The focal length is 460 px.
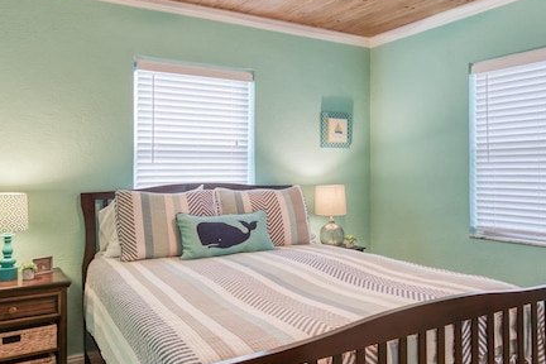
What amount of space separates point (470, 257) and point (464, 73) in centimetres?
135

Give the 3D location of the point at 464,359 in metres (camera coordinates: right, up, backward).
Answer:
(0.63, -0.59, -1.54)

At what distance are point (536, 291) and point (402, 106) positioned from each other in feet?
8.08

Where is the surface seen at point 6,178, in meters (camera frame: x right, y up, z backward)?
(-1.57, 0.02, -2.68)

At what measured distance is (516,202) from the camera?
3.15m

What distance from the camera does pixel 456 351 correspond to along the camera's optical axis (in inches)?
58.8

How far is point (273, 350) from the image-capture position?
1154 millimetres

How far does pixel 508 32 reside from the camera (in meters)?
3.14

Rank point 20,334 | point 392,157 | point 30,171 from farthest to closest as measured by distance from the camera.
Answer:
point 392,157 > point 30,171 > point 20,334

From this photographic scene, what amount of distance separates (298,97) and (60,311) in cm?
237

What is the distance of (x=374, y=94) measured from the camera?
4.19 meters

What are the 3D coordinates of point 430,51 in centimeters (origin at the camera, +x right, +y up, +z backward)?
(125, 104, -368)

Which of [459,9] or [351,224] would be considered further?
[351,224]

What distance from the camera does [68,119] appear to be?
9.41 ft

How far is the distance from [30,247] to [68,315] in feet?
1.64

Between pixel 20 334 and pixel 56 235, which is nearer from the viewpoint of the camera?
pixel 20 334

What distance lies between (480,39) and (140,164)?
256 centimetres

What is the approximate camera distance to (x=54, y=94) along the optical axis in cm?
282

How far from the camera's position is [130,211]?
2.68m

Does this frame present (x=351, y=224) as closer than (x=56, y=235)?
No

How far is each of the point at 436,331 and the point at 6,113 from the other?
2570 millimetres

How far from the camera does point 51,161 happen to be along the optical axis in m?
2.81

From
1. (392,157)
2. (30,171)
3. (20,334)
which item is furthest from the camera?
(392,157)
